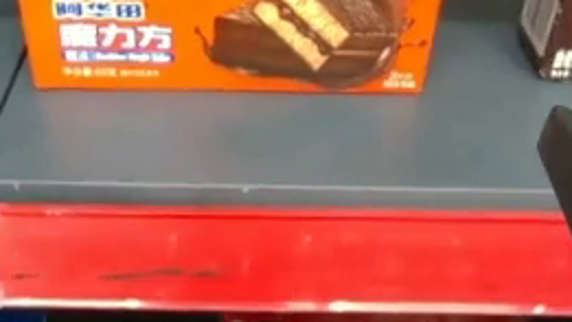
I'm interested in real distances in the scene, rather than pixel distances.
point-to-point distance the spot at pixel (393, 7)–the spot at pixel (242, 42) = 6.2 centimetres
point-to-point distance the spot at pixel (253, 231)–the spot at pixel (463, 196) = 8.0 centimetres
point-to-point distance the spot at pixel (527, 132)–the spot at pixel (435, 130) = 4.0 centimetres
